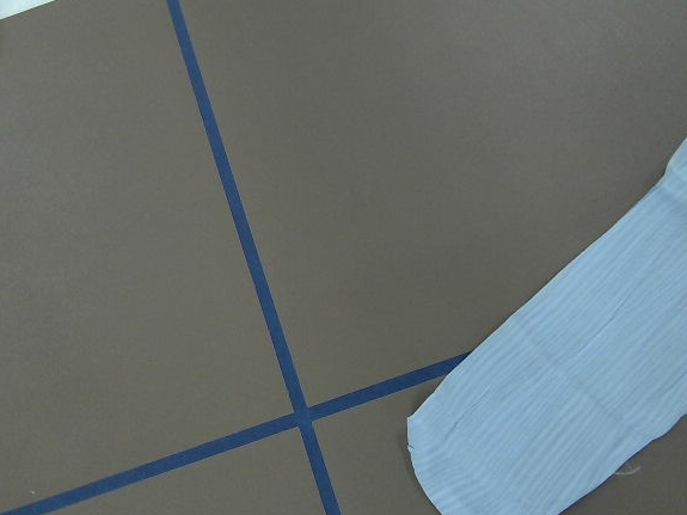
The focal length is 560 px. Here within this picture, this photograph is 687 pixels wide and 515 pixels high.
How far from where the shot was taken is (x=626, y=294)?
1.313 ft

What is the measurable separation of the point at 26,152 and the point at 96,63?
0.092m

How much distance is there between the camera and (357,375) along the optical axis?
0.399 meters

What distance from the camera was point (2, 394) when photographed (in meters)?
0.406

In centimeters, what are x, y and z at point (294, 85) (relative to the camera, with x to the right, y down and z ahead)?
(-3.9, -13.8, 44.9)

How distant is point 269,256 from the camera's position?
1.377 ft

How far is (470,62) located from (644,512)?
1.151ft

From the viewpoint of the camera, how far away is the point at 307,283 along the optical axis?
41.4cm

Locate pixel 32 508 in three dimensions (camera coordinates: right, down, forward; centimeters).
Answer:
(-22.1, 17.9, 38.8)

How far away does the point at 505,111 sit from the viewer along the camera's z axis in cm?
43.7

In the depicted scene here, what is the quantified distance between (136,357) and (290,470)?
140mm

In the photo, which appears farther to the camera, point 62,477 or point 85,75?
point 85,75

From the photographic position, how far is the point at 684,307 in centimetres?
39.7

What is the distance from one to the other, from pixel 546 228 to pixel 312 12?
0.257m

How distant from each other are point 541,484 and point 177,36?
44.2cm

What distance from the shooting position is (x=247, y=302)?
0.413 m

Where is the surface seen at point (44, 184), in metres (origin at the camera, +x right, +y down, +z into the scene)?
(-0.237, -0.058, 0.441)

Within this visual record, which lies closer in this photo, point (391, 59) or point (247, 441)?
point (247, 441)

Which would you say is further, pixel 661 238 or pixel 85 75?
pixel 85 75

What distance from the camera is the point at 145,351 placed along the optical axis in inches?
16.07

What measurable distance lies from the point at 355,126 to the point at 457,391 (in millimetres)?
215
